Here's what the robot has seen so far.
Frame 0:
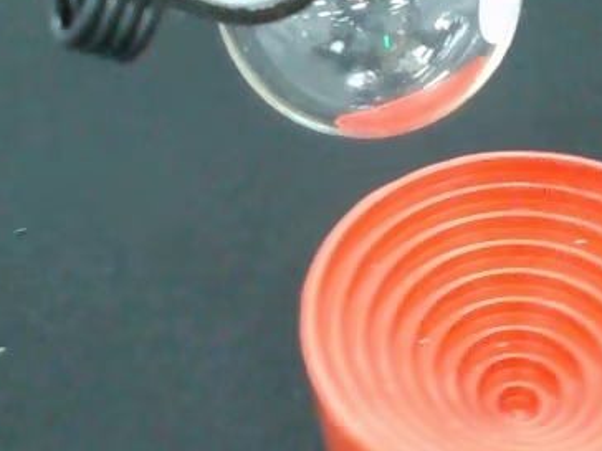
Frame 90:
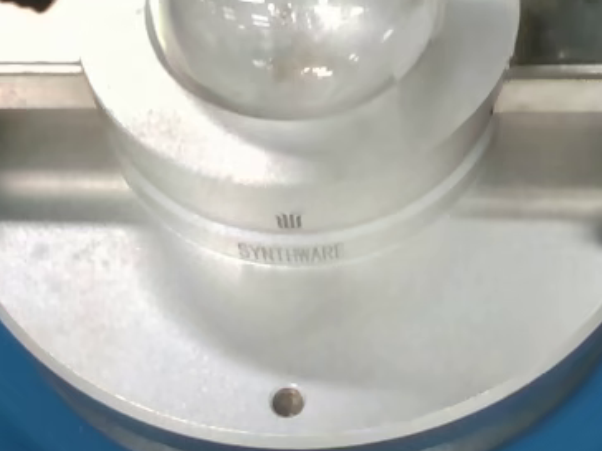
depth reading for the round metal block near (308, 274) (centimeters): 19.1
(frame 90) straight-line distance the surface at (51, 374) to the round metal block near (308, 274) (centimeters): 5.1
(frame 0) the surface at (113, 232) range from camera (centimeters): 31.6
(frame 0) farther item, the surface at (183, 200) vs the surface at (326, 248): surface at (183, 200)
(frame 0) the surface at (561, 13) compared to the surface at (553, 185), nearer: surface at (553, 185)
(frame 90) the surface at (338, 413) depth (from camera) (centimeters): 17.7
